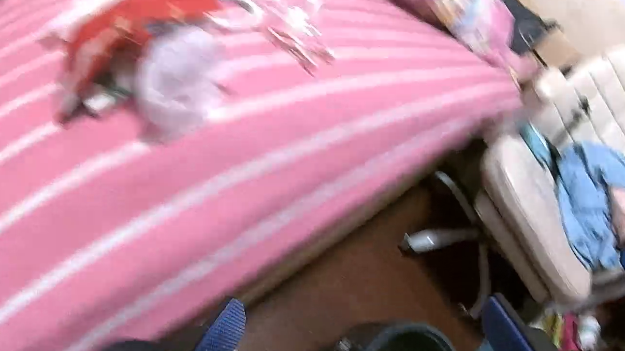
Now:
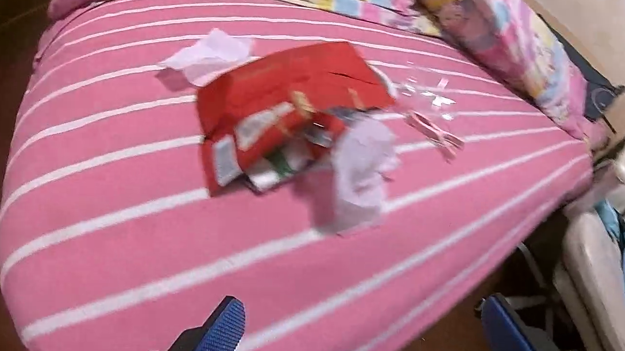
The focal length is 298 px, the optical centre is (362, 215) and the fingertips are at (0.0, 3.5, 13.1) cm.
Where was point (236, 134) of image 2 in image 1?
[75, 68]
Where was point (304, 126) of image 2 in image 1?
[126, 46]
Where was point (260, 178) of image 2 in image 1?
[96, 103]
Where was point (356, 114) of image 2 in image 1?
[176, 27]
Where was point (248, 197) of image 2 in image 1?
[87, 122]
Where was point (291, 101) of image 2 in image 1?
[112, 25]
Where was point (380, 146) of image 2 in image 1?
[198, 51]
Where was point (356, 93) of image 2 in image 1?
[173, 7]
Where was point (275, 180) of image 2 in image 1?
[111, 103]
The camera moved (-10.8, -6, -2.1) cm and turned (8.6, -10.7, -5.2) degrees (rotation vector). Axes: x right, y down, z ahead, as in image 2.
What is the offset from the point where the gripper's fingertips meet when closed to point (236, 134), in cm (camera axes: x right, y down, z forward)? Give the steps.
Same point in image 1: (75, 68)
Lens distortion: too large to triangulate
Depth by eye ≈ 22.8 cm
Right of the camera ≈ -10.6 cm
Down from the camera ≈ -6.8 cm
From the fingertips = (right, down, depth) - fingertips = (-10.6, -6.8, 22.8) - (0.0, 3.5, 13.1) = (-10.6, -10.3, 9.7) cm
Between the fingers? no
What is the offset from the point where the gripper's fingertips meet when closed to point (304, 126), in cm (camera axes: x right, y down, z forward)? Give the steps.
Same point in image 1: (126, 46)
Lens distortion: too large to triangulate
Depth by eye ≈ 22.2 cm
Right of the camera ≈ -4.5 cm
Down from the camera ≈ -7.0 cm
From the fingertips = (right, down, depth) - fingertips = (-4.5, -7.0, 22.2) - (0.0, 3.5, 13.1) = (-4.5, -10.5, 9.1) cm
Between the fingers? no
